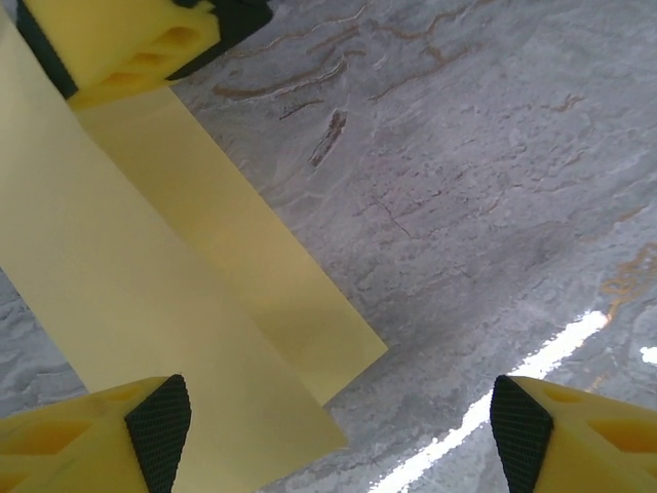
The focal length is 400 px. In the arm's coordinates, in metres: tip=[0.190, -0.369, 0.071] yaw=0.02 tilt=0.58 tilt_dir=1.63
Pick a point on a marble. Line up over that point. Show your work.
Marble: pixel (455, 151)
Where the gripper would land: (342, 363)
Gap right in the image ≈ 0.043 m
Gap up in the image ≈ 0.078 m
Image right, in the arm's axes = (cos(yaw), sin(yaw)) = (cos(0.02), sin(0.02)) = (1.000, 0.020)
Image up, in the arm's axes = (-sin(yaw), cos(yaw)) = (-0.020, 1.000)
Move = gap right * image right + gap up * image up = 0.043 * (1.000, 0.020) + 0.078 * (-0.020, 1.000) = (0.041, 0.079) m
Target = tip + move = (0.190, -0.369) + (0.041, 0.079) = (0.231, -0.290) m
Distance to move = sqrt(0.041^2 + 0.079^2) = 0.089 m
Lined up already (within 0.02 m)? 0.089 >= 0.02, so no
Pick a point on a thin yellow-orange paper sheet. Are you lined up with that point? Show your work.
Thin yellow-orange paper sheet: pixel (149, 134)
Where the gripper would land: (342, 363)
Gap right in the image ≈ -0.076 m
Gap up in the image ≈ 0.088 m
Image right, in the arm's axes = (cos(yaw), sin(yaw)) = (cos(0.02), sin(0.02)) = (1.000, 0.020)
Image up, in the arm's axes = (-sin(yaw), cos(yaw)) = (-0.020, 1.000)
Move = gap right * image right + gap up * image up = -0.076 * (1.000, 0.020) + 0.088 * (-0.020, 1.000) = (-0.078, 0.086) m
Target = tip + move = (0.190, -0.369) + (-0.078, 0.086) = (0.112, -0.283) m
Distance to move = sqrt((-0.078)^2 + 0.086^2) = 0.116 m
Lined up (within 0.02 m)? 0.116 >= 0.02, so no
